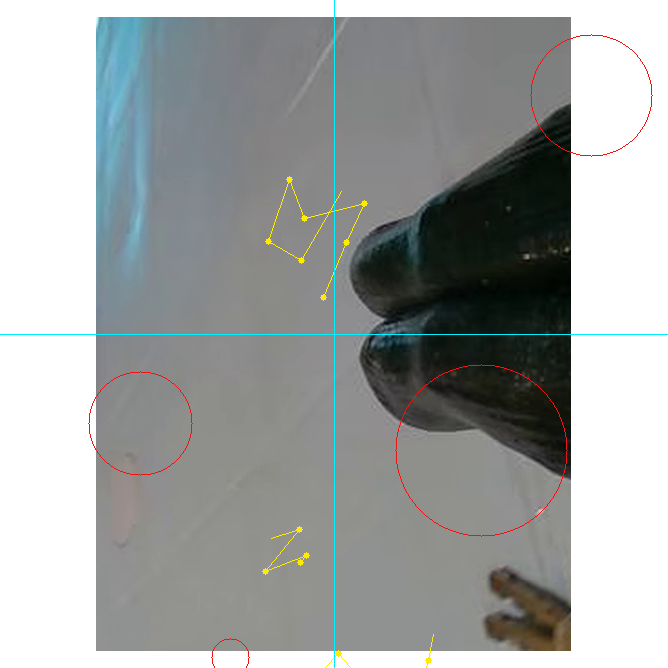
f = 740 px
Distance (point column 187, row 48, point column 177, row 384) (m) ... 0.204
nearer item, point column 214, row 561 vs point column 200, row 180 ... point column 214, row 561
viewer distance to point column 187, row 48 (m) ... 0.443
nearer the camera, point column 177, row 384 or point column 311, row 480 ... point column 311, row 480
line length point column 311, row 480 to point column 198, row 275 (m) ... 0.156
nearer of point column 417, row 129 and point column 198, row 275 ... point column 417, row 129
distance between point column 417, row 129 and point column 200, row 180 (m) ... 0.187
